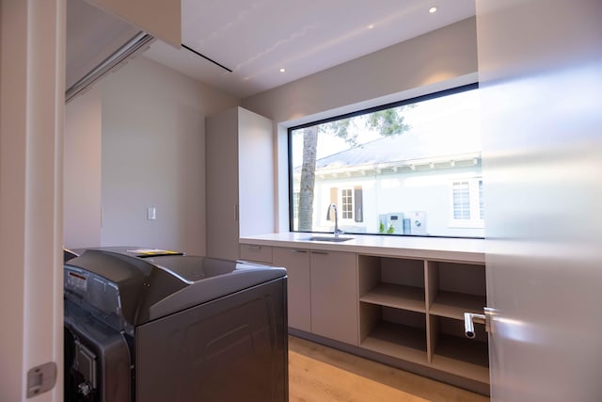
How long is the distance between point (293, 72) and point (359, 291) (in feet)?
7.69

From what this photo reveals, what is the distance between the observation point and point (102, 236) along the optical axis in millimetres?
2143

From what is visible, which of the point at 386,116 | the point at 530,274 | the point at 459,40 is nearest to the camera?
the point at 530,274

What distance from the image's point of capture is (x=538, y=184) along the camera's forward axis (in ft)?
1.02

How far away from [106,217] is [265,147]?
173 cm

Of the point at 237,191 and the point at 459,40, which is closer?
the point at 459,40

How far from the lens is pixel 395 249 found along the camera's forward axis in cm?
182

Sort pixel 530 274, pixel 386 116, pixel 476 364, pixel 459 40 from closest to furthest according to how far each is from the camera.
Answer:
1. pixel 530 274
2. pixel 476 364
3. pixel 459 40
4. pixel 386 116

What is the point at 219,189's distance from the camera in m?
2.88

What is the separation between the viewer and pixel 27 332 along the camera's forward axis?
383 mm

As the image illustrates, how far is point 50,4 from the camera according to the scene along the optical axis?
16.3 inches

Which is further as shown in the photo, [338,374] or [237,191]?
[237,191]

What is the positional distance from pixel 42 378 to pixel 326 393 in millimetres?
1659

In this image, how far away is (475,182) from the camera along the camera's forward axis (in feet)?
7.09

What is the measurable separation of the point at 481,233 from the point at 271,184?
7.23 feet

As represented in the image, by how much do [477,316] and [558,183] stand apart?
69 centimetres

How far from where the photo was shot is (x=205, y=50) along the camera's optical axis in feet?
7.81

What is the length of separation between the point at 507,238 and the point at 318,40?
2327mm

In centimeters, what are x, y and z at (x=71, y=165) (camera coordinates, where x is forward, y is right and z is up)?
(149, -135, 21)

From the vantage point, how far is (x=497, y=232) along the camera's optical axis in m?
0.64

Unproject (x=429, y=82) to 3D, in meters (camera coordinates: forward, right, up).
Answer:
(2.19, 1.11, 1.02)

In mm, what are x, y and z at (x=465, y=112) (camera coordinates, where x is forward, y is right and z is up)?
(2229, 1442, 777)

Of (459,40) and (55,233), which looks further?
(459,40)
